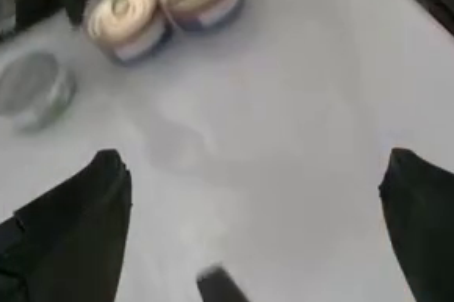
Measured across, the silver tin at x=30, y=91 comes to 7.7 cm.
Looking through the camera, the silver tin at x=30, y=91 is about 53.4 cm away.
